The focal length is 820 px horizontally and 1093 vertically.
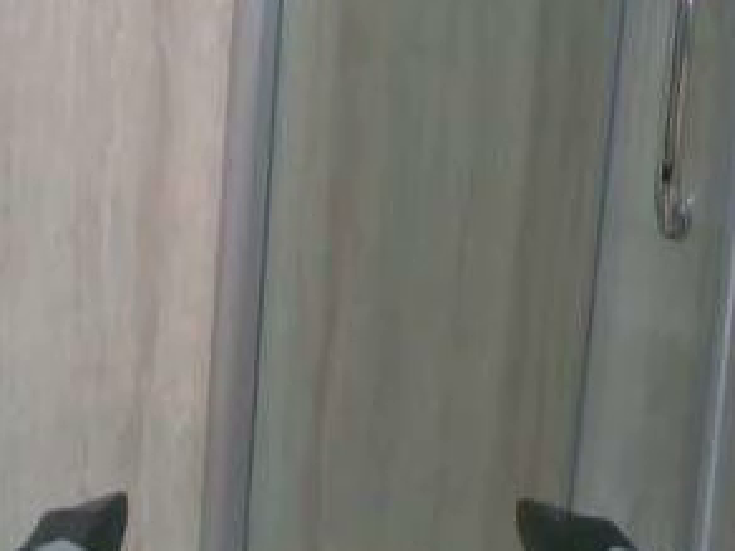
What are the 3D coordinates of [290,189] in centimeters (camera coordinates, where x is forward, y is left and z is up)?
(78.0, 7.4, 6.3)

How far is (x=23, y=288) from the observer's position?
666mm

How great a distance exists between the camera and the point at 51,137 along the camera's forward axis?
2.191ft

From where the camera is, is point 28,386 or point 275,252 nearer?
point 28,386

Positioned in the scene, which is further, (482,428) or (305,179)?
(305,179)

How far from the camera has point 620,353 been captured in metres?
0.588

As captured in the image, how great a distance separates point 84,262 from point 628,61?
45.5 cm

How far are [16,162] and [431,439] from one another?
0.382 metres

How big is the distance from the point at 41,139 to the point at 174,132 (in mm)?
130

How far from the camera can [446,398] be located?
2.214ft

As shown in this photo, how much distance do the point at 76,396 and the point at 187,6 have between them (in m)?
0.287

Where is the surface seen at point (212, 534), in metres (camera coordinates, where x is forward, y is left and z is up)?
(0.810, 0.155, -0.192)

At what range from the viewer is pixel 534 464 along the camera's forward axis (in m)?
0.621

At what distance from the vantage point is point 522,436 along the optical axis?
2.065 ft

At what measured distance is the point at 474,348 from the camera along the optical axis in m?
0.656

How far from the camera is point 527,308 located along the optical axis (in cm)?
62.6

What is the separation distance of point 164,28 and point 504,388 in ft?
1.257

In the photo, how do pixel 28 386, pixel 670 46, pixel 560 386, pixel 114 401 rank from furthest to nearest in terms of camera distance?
pixel 114 401 > pixel 28 386 > pixel 560 386 > pixel 670 46

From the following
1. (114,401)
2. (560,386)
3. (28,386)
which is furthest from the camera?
(114,401)

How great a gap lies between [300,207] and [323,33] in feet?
0.403

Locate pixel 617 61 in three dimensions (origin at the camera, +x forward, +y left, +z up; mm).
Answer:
(579, -170, 111)

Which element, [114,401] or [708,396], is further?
[114,401]

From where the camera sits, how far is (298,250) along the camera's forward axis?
30.51 inches
